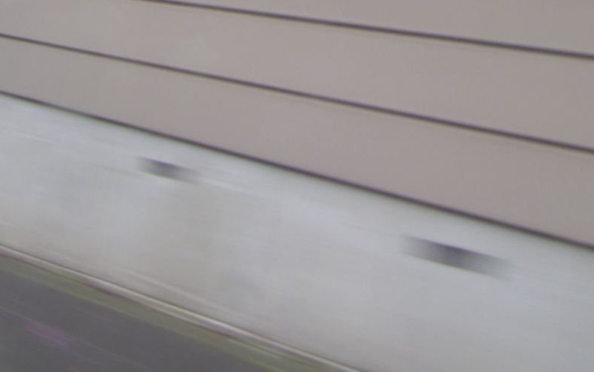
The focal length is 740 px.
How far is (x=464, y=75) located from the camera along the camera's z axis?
373 cm

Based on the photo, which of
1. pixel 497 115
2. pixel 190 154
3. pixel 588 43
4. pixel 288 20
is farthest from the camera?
pixel 190 154

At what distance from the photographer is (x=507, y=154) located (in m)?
3.58

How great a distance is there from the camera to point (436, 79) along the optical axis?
150 inches

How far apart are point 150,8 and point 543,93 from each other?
2.76 meters

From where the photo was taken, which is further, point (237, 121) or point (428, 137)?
point (237, 121)

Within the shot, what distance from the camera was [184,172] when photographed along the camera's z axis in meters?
4.83

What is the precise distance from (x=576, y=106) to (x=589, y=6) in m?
0.47

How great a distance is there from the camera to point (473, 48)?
3.68 meters

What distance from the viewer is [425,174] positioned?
3.83 metres

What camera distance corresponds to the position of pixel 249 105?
451 cm

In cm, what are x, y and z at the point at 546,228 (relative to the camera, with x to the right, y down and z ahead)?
(119, 19, 347)

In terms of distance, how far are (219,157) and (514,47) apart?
1.98 metres

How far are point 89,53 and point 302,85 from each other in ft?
6.11

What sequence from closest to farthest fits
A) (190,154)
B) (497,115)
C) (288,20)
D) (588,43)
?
(588,43), (497,115), (288,20), (190,154)

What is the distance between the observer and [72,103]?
5.43 metres

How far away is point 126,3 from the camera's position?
5.14m

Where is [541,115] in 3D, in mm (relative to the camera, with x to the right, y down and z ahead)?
(1183, -325, 3491)

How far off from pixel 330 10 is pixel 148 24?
4.79 feet

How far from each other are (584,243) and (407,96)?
1174mm

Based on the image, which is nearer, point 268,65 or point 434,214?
point 434,214

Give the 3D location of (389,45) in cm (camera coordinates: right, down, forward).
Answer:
(51, -74, 398)

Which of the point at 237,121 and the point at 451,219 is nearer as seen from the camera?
the point at 451,219
